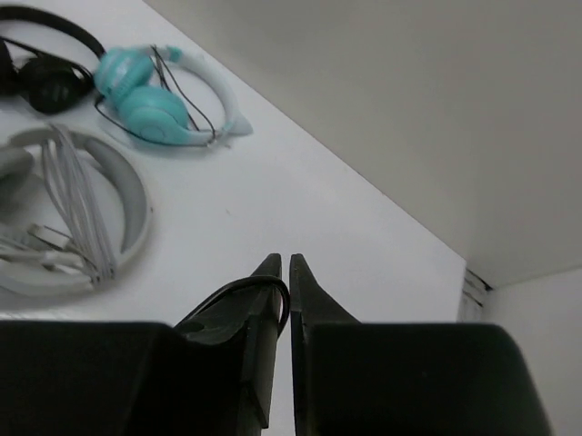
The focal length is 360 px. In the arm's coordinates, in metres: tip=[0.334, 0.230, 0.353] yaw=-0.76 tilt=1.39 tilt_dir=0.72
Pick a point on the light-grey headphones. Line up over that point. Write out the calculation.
Light-grey headphones: at (37, 268)
Spot straight below the gripper: (167, 356)
Gap right in the image ~ -0.140 m
Gap up in the image ~ 0.060 m
Image right, in the arm's axes = (cos(yaw), sin(yaw)) = (cos(-0.76), sin(-0.76)) = (0.725, -0.689)
Image up, in the arm's axes = (-sin(yaw), cos(yaw)) = (0.689, 0.725)
Move = gap right * image right + gap up * image up = -0.140 * (0.725, -0.689) + 0.060 * (0.689, 0.725) = (-0.060, 0.140) m
New position = tip + move = (0.334, 0.230) + (-0.060, 0.140) = (0.274, 0.370) m
Distance to move = sqrt((-0.060)**2 + 0.140**2) = 0.152 m
Lined up to begin with (within 0.02 m)? 0.152 >= 0.02, so no
